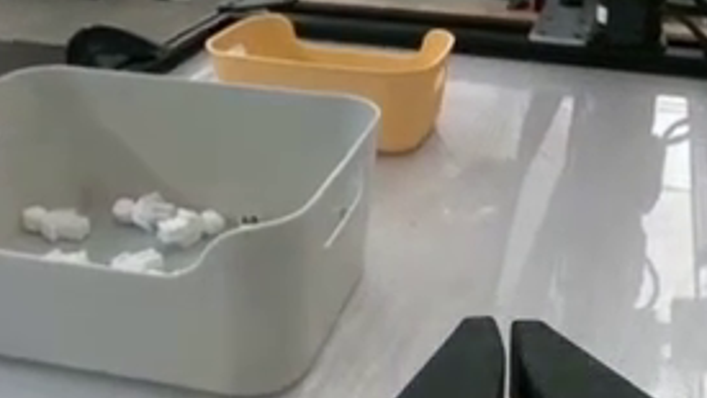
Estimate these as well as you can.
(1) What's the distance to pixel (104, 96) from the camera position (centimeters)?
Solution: Approximately 43.9 centimeters.
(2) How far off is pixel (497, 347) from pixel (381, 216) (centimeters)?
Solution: approx 37.3 centimeters
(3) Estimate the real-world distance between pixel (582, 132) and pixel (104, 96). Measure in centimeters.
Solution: ~31.5 centimeters
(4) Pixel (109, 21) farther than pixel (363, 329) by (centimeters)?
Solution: Something like 344.7 centimeters.
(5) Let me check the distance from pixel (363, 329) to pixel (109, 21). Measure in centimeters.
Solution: It's about 370.9 centimeters.
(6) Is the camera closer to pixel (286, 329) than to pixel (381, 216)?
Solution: yes
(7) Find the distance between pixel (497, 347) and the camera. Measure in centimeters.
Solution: I'd say 9.3 centimeters.
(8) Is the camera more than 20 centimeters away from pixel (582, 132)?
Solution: yes
